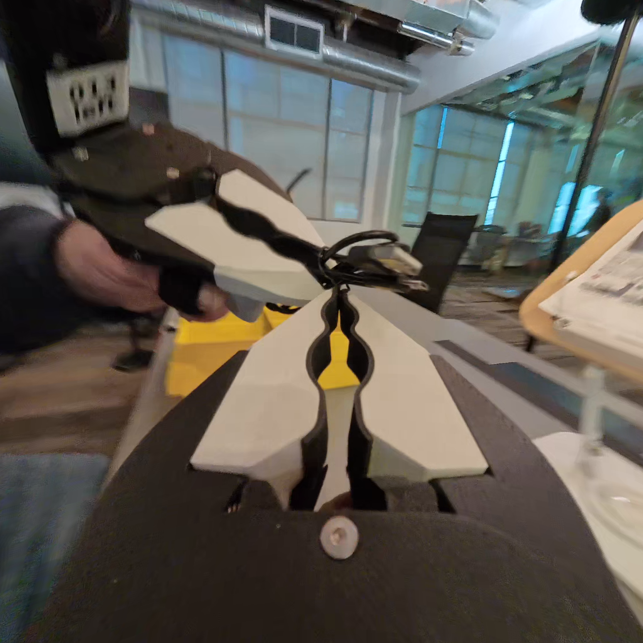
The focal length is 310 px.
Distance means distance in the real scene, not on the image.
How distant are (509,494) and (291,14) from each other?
5416 millimetres

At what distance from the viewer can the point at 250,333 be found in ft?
2.02

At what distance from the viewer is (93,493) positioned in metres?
0.32

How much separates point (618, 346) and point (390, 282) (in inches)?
10.68

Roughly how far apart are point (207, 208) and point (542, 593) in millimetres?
177

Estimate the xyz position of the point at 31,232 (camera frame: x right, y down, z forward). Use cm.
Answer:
(-19.7, -6.1, 22.5)

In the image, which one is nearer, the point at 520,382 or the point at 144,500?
the point at 144,500

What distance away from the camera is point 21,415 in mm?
1474

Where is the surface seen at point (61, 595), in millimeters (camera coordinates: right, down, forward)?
(-39, 41, 48)

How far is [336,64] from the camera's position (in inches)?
157.30

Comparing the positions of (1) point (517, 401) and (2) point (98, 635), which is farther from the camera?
(1) point (517, 401)

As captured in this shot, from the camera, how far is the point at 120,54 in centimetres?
15.1

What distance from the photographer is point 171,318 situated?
2.508ft

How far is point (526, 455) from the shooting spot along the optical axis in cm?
6.4

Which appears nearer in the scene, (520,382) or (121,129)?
(121,129)

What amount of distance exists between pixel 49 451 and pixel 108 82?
63.11 inches

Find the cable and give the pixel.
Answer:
[384, 260]

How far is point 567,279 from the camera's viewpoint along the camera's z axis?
34.7 centimetres
